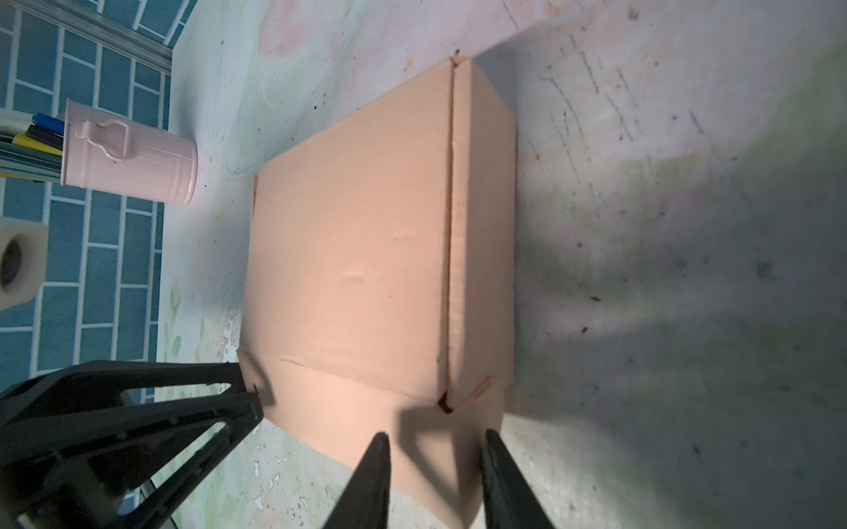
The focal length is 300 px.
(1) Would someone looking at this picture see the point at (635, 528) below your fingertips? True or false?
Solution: True.
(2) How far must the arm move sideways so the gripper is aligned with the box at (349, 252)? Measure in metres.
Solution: 0.031 m to the left or so.
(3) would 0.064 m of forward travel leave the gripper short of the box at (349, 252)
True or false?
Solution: False.
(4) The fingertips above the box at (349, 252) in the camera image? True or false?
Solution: False.
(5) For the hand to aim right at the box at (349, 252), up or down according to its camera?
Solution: Looks like up.
